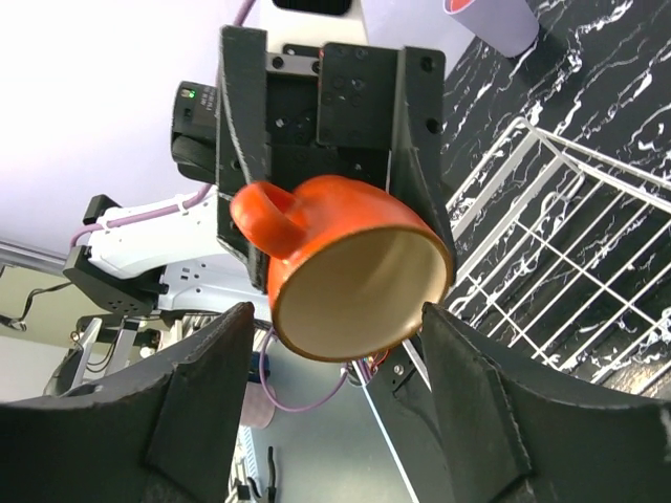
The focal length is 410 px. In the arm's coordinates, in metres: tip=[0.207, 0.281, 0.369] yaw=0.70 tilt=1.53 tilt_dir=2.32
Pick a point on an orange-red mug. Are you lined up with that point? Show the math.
Orange-red mug: pixel (358, 262)
Where the gripper would land if it went straight down: (334, 309)
Error right in the picture ≈ 0.010 m
Error up in the picture ≈ 0.016 m
Picture right, in the arm's axes = (cos(yaw), sin(yaw)) = (cos(0.70), sin(0.70)) = (0.765, 0.644)
Picture up, in the arm's axes = (-sin(yaw), cos(yaw)) = (-0.644, 0.765)
Move = error right × picture right + error up × picture up = 0.010 × (0.765, 0.644) + 0.016 × (-0.644, 0.765) = (-0.003, 0.019) m
New position = tip + move = (0.207, 0.281) + (-0.003, 0.019) = (0.204, 0.300) m
Distance to move = √((-0.003)² + 0.019²) = 0.019 m
Lined up (within 0.02 m)? 0.019 < 0.02, so yes
